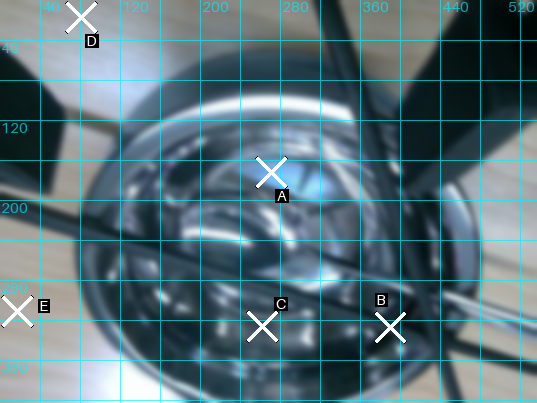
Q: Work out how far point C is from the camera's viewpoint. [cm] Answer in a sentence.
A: Measured from the camera, point C is 17.2 cm away.
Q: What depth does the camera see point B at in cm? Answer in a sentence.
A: In camera coordinates, point B has a depth of 13.3 cm.
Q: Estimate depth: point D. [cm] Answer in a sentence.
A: Point D has a depth from the camera of 13.6 cm.
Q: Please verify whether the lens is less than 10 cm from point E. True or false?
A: false
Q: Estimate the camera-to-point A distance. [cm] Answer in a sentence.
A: Seen from the camera, point A lies at a depth of 15.3 cm.
